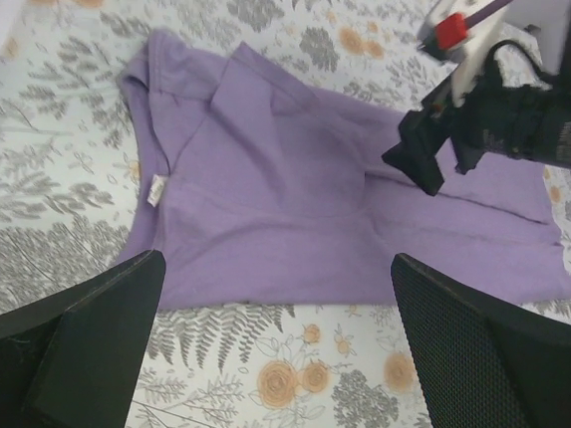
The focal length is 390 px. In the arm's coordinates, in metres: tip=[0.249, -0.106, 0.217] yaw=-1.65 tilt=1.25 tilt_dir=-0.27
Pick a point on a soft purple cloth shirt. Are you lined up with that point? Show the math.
Soft purple cloth shirt: at (282, 210)
Spot straight below the gripper: (154, 305)
Gap right in the picture ≈ 0.115 m
Gap up in the picture ≈ 0.099 m
Picture right, in the arm's axes = (cos(yaw), sin(yaw)) = (cos(-1.65), sin(-1.65)) = (-0.079, -0.997)
Picture up, in the arm's axes = (-sin(yaw), cos(yaw)) = (0.997, -0.079)
Move = gap right · picture right + gap up · picture up = 0.115 · (-0.079, -0.997) + 0.099 · (0.997, -0.079) = (0.090, -0.122) m
New position = tip + move = (0.249, -0.106) + (0.090, -0.122) = (0.339, -0.228) m
Length of the move = √(0.090² + (-0.122)²) = 0.152 m
Lined up (within 0.02 m)? 0.152 ≥ 0.02, so no
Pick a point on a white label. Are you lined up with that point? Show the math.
White label: at (158, 183)
Spot straight below the gripper: (154, 305)
Gap right in the picture ≈ -0.009 m
Gap up in the picture ≈ 0.102 m
Picture right, in the arm's axes = (cos(yaw), sin(yaw)) = (cos(-1.65), sin(-1.65)) = (-0.079, -0.997)
Picture up, in the arm's axes = (-sin(yaw), cos(yaw)) = (0.997, -0.079)
Move = gap right · picture right + gap up · picture up = -0.009 · (-0.079, -0.997) + 0.102 · (0.997, -0.079) = (0.102, 0.001) m
New position = tip + move = (0.249, -0.106) + (0.102, 0.001) = (0.351, -0.105) m
Length of the move = √(0.102² + 0.001²) = 0.102 m
Lined up (within 0.02 m)? 0.102 ≥ 0.02, so no
